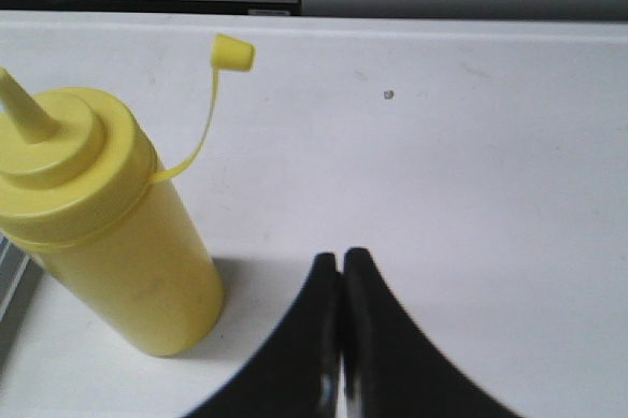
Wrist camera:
Prompt: I need to center on the bottle near (x=89, y=205). Shift left or right?
Response: It's left for the bottle near (x=89, y=205).

Prompt: How deep is the bottle near (x=89, y=205) relative to the fingertips, in the gripper's pointing direction (millimetres)?
Response: Around 66 millimeters to go.

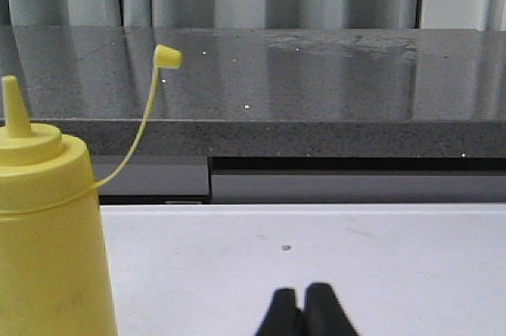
Prompt: I need to center on the bottle near (x=28, y=185). Shift left or right?
Response: It's left for the bottle near (x=28, y=185).

Prompt: How deep is the bottle near (x=28, y=185) relative to the fingertips, in the gripper's pointing direction (millimetres)?
Response: Around 149 millimeters to go.

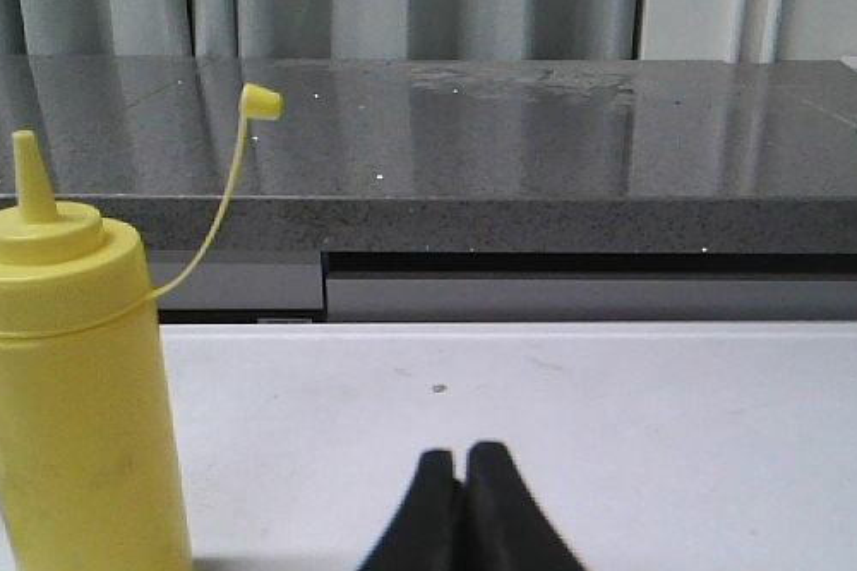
Prompt: I need to center on the bottle near (x=52, y=299). Shift left or right?
Response: It's left for the bottle near (x=52, y=299).

Prompt: How deep is the bottle near (x=52, y=299) relative to the fingertips, in the gripper's pointing direction (millimetres)?
Response: Around 148 millimeters to go.

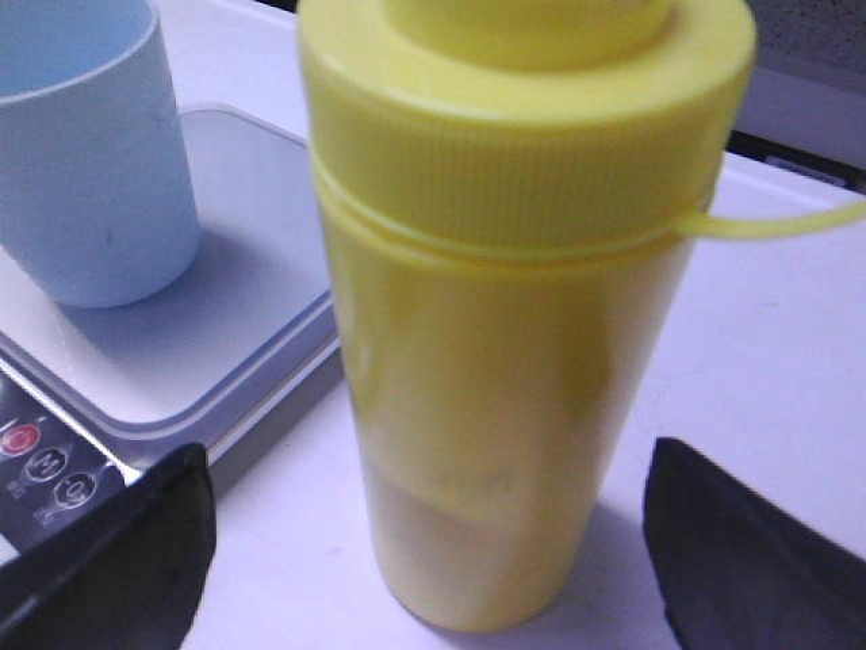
Prompt: I need to center on the cup near (x=98, y=203). Shift left or right?
Response: It's left for the cup near (x=98, y=203).

Prompt: How deep is the cup near (x=98, y=203) relative to the fingertips, in the gripper's pointing direction (millimetres)?
Response: Around 88 millimeters to go.

